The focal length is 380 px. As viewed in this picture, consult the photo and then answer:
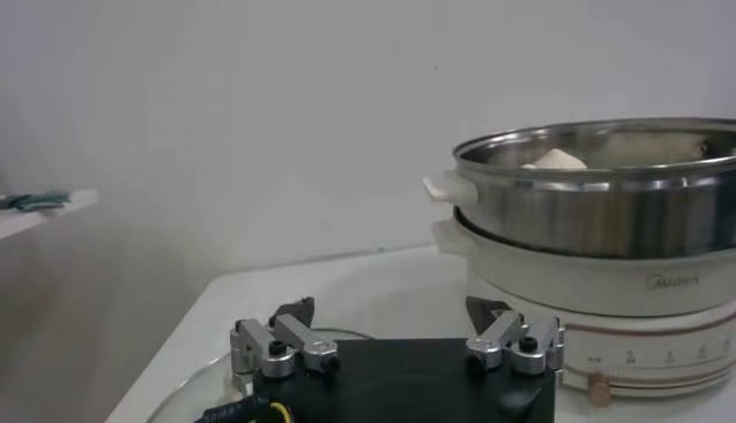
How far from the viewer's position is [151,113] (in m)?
0.643

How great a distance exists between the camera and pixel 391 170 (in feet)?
2.297

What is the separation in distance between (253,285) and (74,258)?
360 millimetres

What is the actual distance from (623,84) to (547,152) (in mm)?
310

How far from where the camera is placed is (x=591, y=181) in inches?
11.17

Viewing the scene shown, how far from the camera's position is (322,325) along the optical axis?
529mm

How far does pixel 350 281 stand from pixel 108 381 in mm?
598

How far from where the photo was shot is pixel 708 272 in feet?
0.966

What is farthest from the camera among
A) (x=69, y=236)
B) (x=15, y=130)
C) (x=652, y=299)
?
(x=69, y=236)

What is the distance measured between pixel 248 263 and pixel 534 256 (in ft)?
1.844

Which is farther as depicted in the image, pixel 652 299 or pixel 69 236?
pixel 69 236

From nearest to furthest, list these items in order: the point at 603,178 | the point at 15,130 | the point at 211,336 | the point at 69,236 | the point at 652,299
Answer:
the point at 603,178
the point at 652,299
the point at 211,336
the point at 15,130
the point at 69,236

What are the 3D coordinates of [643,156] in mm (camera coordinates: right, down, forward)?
(340, -73, 467)

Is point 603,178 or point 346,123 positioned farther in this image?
point 346,123

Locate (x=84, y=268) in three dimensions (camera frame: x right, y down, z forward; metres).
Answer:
(-0.552, 0.102, 0.718)

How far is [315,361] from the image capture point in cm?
15.8

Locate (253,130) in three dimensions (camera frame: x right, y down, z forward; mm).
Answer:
(-208, -149, 663)

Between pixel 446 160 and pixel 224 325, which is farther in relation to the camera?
pixel 446 160

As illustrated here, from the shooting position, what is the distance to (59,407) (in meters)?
0.808

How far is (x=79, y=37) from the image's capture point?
59.9 centimetres

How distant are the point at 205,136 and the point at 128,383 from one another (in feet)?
1.865

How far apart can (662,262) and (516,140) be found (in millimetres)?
264

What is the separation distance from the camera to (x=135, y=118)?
0.644 m
